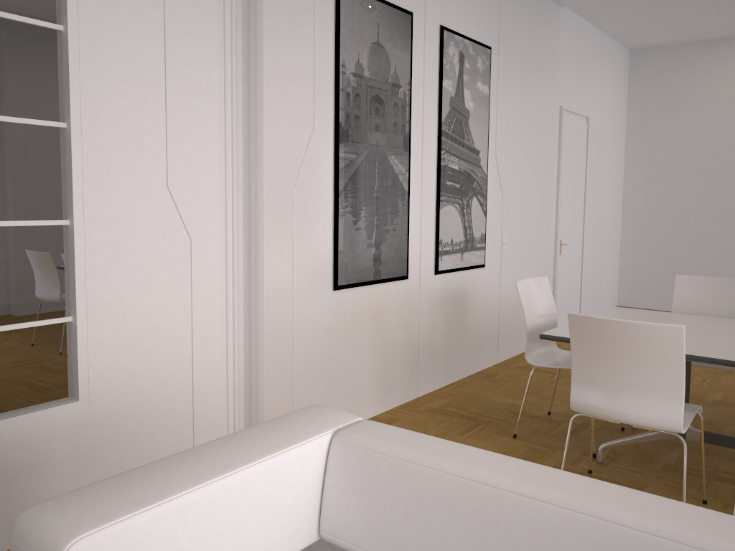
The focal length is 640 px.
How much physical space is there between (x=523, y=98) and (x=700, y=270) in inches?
166

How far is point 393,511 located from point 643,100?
851 centimetres

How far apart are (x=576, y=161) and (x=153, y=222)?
5.53 metres

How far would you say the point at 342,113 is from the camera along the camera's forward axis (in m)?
3.71

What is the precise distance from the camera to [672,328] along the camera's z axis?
8.36 feet

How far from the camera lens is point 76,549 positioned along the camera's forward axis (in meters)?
1.03

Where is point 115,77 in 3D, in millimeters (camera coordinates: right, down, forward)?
(-1096, -804, 2764)

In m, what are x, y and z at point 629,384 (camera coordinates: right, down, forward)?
(1.12, 0.52, 2.72)

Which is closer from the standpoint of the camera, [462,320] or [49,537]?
[49,537]

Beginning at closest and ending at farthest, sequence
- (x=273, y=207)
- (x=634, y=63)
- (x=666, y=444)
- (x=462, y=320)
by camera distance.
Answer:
(x=273, y=207), (x=666, y=444), (x=462, y=320), (x=634, y=63)

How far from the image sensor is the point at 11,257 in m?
2.52

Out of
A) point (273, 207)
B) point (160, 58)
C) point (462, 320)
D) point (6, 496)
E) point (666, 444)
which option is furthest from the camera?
point (462, 320)

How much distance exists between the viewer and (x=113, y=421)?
2.87 meters

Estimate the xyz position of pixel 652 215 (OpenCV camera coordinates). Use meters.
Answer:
(3.85, -0.63, 8.59)

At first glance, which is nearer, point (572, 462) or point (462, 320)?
point (572, 462)

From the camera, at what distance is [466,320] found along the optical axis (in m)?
5.10

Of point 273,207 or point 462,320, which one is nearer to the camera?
point 273,207

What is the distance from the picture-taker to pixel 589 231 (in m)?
7.82

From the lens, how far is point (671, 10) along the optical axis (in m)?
6.84

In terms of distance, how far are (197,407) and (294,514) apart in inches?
76.3

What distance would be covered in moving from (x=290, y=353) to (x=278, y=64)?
155cm

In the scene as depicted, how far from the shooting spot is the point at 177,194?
3057 millimetres

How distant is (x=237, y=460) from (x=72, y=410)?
1.70 m
